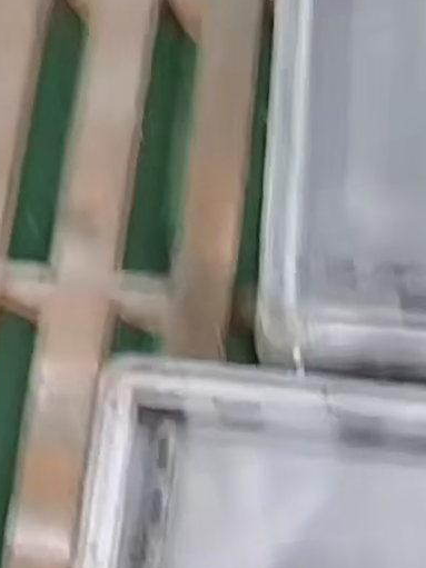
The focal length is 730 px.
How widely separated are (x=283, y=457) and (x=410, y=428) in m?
0.153

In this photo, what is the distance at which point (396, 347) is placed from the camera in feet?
2.520

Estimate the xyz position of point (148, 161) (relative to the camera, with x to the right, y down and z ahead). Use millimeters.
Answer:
(-94, -176, 1107)

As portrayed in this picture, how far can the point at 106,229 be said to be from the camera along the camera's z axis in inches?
37.71

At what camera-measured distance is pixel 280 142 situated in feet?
2.787

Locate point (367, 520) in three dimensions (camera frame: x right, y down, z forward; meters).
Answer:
(0.182, 0.278, 0.829)

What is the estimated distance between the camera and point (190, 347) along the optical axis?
3.063 feet

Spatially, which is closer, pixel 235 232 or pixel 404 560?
pixel 404 560

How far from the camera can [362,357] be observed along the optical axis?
2.543 feet

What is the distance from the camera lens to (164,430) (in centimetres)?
85.4

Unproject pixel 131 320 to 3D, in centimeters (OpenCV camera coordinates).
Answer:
(-10.4, 4.8, 93.8)

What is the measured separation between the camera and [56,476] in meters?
0.892

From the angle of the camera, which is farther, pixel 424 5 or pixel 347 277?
pixel 424 5

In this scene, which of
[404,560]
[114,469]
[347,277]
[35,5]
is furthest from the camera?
[35,5]

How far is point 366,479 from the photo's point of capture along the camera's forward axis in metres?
0.835

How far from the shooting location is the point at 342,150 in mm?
988

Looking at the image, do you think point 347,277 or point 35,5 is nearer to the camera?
point 347,277

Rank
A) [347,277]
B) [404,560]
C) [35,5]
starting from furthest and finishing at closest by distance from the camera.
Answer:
[35,5], [347,277], [404,560]

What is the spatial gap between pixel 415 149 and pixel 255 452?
45.3cm

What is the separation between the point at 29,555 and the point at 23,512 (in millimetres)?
51

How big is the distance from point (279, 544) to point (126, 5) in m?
0.728

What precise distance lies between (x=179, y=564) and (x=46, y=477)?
0.200 metres

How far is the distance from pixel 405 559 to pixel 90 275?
520mm
